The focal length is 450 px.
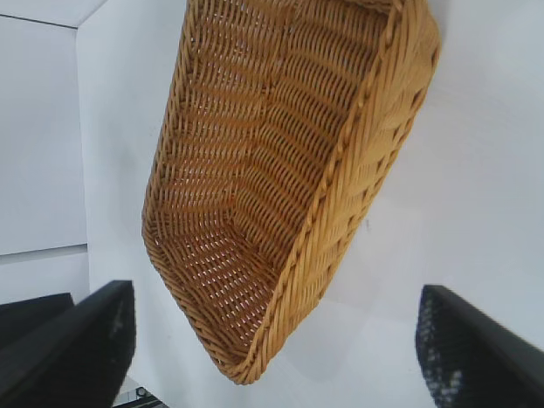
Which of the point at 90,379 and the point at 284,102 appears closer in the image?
the point at 90,379

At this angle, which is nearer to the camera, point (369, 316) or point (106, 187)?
point (369, 316)

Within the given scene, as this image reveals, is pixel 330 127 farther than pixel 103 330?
Yes

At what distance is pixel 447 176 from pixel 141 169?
0.445m

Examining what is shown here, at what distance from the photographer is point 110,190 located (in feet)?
2.320

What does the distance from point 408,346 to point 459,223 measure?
0.089m

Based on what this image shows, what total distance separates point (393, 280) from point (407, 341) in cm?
3.8

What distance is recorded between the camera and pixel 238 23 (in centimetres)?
34.0

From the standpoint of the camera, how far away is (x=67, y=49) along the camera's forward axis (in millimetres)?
782

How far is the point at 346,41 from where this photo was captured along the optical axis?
0.314 meters

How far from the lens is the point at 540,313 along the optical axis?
23.1 cm

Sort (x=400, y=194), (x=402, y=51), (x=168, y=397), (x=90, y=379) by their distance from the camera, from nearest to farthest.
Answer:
(x=90, y=379), (x=402, y=51), (x=400, y=194), (x=168, y=397)

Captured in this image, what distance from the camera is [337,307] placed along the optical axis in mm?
334

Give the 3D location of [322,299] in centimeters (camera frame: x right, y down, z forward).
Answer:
(3.9, 7.3, 34.7)

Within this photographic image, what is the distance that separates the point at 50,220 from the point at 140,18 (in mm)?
430

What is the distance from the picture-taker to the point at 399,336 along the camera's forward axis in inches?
11.65

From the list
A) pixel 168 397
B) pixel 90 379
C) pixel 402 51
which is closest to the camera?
pixel 90 379

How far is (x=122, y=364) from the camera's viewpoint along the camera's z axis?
0.377 ft

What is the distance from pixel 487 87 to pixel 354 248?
0.440ft

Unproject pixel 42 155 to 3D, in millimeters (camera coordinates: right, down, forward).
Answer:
(-397, -85, 795)

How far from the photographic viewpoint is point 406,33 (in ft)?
0.643

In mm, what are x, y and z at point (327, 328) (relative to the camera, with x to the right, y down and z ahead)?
(42, 95, 345)

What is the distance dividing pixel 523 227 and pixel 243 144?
231 millimetres
